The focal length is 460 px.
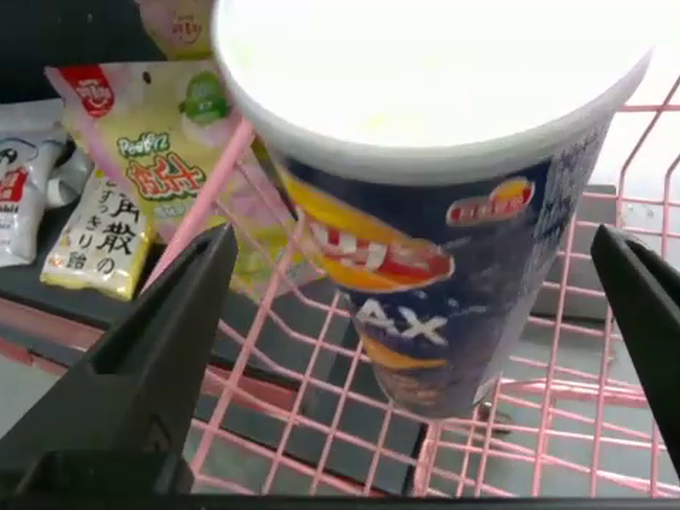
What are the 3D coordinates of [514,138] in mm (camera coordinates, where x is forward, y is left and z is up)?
(60, -23, 15)

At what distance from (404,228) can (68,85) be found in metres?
0.35

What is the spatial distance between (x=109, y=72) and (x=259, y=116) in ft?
1.03

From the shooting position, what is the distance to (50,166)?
0.58 meters

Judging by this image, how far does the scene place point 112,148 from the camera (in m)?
0.35

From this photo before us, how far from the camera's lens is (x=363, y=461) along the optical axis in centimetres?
68.6

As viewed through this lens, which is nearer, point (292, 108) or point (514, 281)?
point (292, 108)

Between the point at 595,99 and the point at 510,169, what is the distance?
0.01m

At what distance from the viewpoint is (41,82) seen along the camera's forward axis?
0.68 meters

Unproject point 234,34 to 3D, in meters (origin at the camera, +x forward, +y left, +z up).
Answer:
(0.075, 0.016, 0.034)

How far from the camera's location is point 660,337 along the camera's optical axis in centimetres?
8.9

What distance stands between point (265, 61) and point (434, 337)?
0.09m

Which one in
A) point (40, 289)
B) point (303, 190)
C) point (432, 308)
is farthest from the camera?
point (40, 289)

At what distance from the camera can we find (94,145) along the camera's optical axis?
0.36 m

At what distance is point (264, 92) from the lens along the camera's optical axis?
6.9cm

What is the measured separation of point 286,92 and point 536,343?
3.001 feet

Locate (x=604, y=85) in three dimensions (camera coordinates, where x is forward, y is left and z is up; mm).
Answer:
(60, -35, 23)

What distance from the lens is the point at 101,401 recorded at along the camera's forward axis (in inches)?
2.92

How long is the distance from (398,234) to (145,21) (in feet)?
1.31

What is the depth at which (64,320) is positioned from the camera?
0.51 meters

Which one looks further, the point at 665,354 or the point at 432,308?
the point at 432,308

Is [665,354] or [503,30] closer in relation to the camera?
[503,30]

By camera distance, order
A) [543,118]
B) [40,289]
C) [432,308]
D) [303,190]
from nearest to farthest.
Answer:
1. [543,118]
2. [303,190]
3. [432,308]
4. [40,289]
